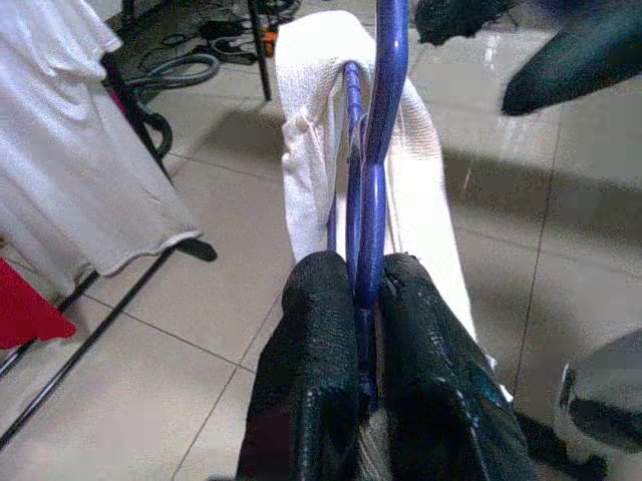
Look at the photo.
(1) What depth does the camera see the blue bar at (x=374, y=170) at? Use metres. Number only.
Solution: 0.079
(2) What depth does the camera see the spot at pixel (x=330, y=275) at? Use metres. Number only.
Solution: 0.079
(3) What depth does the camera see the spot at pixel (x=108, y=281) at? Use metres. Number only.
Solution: 1.051
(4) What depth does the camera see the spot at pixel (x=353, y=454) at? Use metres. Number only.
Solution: 0.062
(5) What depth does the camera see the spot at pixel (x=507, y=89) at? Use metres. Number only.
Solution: 0.127
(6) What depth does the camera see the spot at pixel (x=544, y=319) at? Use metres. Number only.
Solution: 0.905
